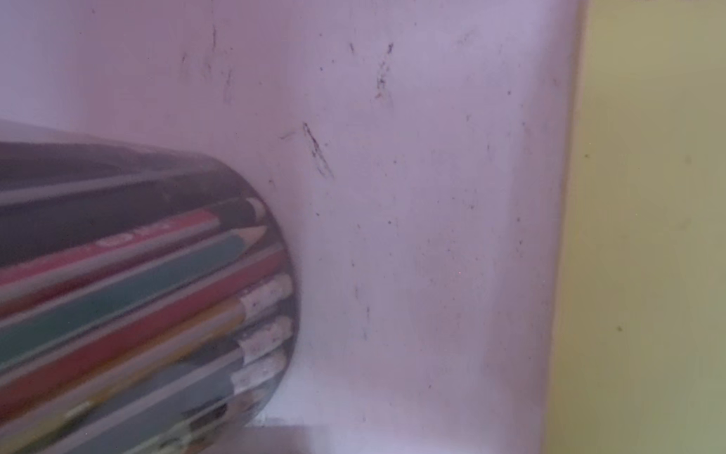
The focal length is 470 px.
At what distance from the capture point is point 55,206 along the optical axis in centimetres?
9.4

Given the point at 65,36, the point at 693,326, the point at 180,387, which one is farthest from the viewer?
the point at 65,36

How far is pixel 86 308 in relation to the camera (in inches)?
3.56

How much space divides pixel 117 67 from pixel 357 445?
134mm

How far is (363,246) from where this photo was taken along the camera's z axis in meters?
0.13

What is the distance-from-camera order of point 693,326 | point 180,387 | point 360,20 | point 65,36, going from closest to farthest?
point 693,326 < point 180,387 < point 360,20 < point 65,36

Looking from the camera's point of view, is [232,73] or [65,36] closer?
[232,73]

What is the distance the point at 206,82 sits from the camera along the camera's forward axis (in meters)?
0.15

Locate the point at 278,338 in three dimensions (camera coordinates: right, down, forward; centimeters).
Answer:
(-2.2, 2.9, 13.3)

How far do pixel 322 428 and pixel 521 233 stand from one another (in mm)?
77

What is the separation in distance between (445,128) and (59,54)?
0.453 feet

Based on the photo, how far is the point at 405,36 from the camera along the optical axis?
0.407ft

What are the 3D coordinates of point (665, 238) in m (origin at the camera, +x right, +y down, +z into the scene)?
(0.059, 0.002, 0.084)

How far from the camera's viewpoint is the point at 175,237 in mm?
109

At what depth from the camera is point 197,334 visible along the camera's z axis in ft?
0.36

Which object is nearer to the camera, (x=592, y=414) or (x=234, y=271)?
(x=592, y=414)

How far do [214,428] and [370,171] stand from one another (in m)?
0.07

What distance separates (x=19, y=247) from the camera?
86mm

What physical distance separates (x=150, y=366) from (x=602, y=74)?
0.11 metres

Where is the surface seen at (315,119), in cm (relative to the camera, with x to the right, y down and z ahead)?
(-1.2, -2.8, 13.7)

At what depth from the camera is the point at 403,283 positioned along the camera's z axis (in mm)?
125

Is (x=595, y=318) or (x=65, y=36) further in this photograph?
(x=65, y=36)
